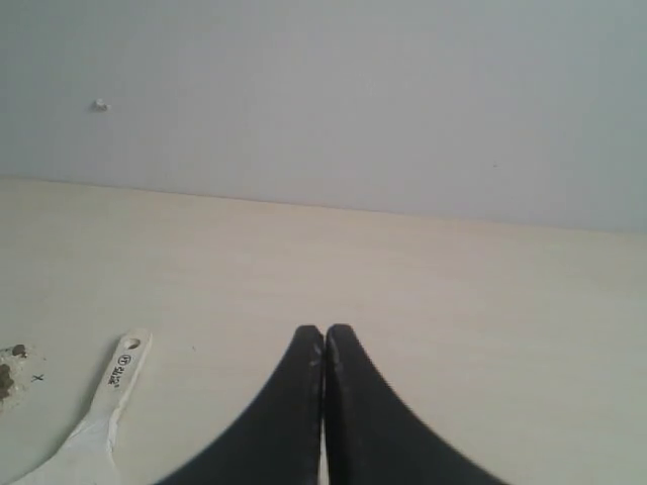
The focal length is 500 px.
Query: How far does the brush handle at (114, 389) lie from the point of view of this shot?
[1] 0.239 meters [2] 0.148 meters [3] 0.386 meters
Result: [3] 0.386 meters
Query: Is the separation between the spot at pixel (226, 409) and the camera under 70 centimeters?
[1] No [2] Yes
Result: [2] Yes
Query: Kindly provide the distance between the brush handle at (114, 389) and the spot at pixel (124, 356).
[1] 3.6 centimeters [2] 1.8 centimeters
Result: [1] 3.6 centimeters
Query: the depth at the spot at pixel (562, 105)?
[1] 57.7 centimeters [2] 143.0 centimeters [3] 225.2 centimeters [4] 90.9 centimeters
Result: [1] 57.7 centimeters
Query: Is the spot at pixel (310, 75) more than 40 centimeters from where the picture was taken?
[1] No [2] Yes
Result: [2] Yes
